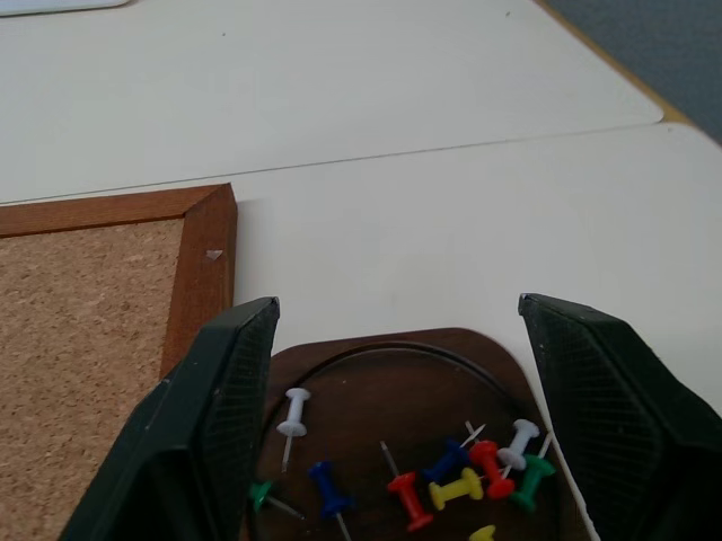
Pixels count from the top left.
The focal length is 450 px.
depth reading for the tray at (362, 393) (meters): 0.14
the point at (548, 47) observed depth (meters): 0.32
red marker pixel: Not in frame.
